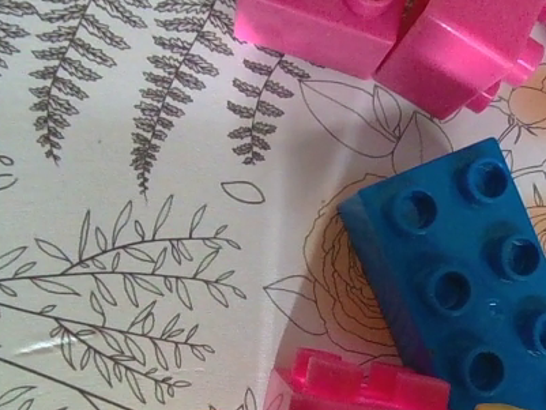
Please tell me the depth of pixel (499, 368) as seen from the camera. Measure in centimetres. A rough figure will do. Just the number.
9

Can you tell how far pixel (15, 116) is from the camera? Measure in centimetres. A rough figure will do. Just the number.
11

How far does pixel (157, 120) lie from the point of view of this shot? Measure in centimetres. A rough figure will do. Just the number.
12

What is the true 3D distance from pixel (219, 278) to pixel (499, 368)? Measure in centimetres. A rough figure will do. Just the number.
6

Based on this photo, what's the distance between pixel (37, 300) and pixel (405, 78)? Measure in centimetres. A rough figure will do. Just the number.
9

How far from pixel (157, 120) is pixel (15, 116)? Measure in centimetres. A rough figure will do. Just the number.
3

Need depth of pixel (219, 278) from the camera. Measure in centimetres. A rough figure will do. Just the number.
11

